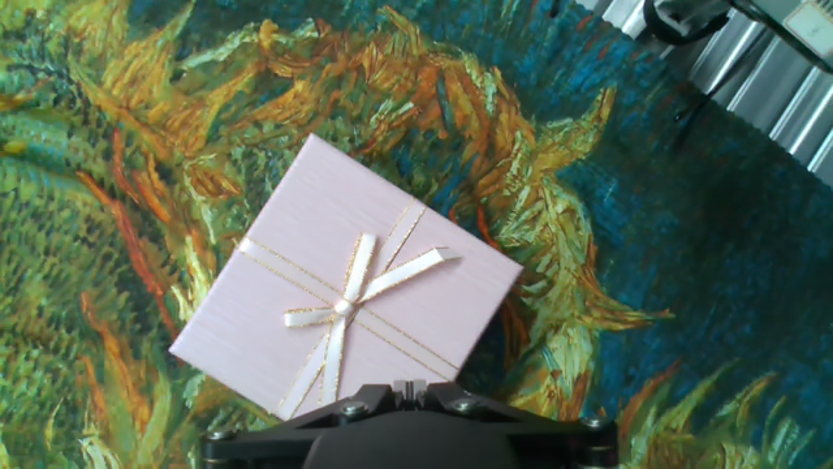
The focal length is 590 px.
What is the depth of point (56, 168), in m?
0.401
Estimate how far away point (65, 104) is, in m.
0.402
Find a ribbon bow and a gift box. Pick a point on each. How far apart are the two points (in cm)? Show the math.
Ribbon bow: at (340, 313), depth ≈ 34.1 cm
Gift box: at (359, 288), depth ≈ 34.1 cm
Gap across the image ≈ 1.8 cm
Depth gap = 34.1 − 34.1 = 0.0 cm
Straight-line distance = √(gap across the image² + depth gap²) = √(1.8² + 0.0²) = 1.8 cm
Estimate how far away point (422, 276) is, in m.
0.351
